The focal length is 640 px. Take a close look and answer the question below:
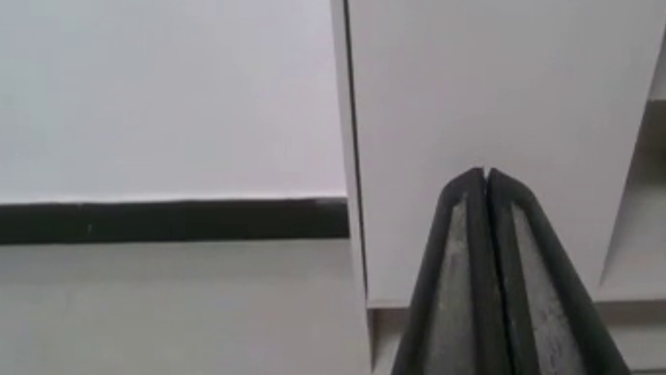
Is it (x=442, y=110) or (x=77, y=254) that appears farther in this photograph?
(x=77, y=254)

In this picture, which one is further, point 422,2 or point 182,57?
point 182,57

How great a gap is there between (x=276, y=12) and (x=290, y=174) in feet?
0.495

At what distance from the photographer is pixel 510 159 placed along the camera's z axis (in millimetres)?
375

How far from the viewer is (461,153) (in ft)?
1.229

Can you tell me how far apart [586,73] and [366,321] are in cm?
23.6

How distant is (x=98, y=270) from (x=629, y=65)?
1.669 ft

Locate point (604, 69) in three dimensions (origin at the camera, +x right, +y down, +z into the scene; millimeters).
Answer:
(150, -66, 337)

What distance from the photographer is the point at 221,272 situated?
62.0cm

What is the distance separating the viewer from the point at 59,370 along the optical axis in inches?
22.10

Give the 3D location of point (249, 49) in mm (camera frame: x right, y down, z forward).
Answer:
(-66, -112, 541)

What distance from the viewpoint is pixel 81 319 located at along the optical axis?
598mm

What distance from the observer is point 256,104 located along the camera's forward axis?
567mm

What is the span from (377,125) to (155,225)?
1.103 ft

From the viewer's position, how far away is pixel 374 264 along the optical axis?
430mm

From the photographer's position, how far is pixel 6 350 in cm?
58.2

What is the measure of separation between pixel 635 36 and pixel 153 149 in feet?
1.387

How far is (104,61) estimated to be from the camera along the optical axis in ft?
1.827

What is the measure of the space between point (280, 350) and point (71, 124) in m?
0.266

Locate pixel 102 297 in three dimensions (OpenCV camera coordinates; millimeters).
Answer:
(-207, 101, 613)

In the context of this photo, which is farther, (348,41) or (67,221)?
(67,221)
